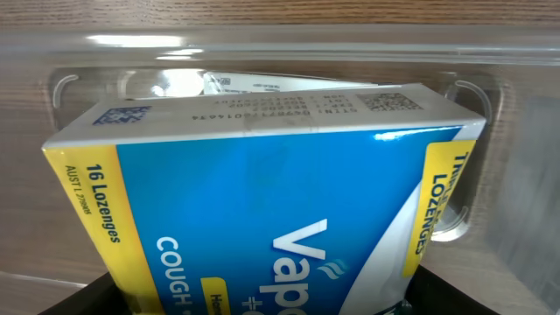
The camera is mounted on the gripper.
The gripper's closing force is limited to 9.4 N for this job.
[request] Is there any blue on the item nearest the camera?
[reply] Yes, there is.
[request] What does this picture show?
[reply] A gripper is holding a blue, yellow and white box of lozenges above a clear plastic container on a brown wood-look surface.
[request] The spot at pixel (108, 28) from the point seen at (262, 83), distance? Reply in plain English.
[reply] I'd say 10.4 cm.
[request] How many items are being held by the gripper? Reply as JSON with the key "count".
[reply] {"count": 1}
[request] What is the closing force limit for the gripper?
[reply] The closing force limit is 9.4 N.
